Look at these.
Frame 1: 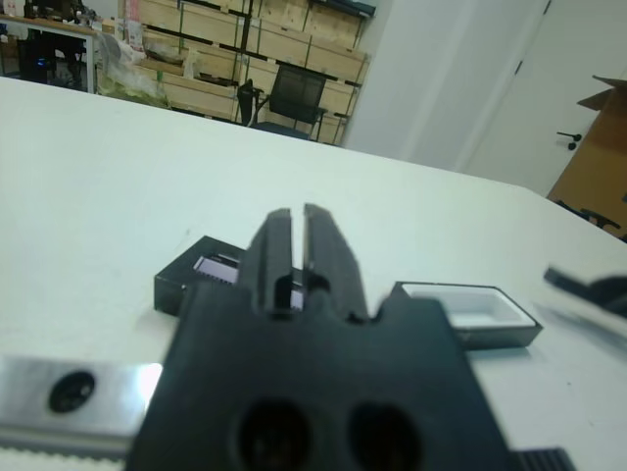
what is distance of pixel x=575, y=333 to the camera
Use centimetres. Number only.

26.3

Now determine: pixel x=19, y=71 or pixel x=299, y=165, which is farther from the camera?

pixel x=19, y=71

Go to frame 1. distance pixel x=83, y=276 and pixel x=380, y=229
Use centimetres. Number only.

29.6

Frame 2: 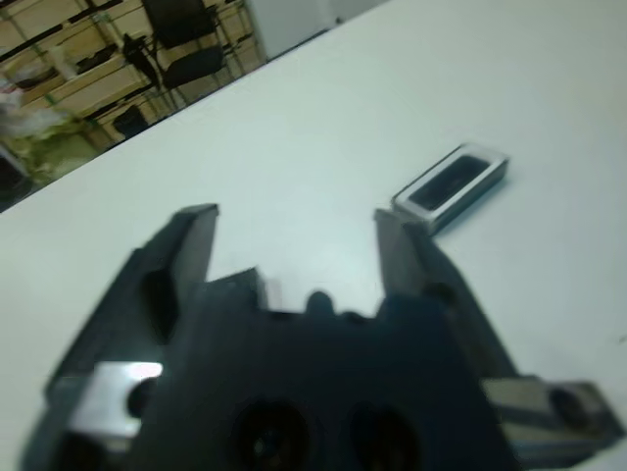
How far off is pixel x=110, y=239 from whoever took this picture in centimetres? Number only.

40.7

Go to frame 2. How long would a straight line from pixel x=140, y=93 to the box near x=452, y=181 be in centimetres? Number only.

265.5

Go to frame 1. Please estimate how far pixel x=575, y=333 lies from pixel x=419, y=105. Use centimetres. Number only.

269.5

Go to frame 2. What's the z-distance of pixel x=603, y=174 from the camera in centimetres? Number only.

25.5

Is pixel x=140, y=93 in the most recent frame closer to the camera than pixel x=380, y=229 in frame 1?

No

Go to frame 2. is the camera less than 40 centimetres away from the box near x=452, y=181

Yes

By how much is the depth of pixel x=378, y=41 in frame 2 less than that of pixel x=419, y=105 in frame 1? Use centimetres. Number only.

194.9

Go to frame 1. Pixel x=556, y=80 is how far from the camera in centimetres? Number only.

207.3

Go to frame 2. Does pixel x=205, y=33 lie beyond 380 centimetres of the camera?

No

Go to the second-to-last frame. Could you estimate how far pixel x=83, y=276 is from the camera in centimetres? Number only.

18.4

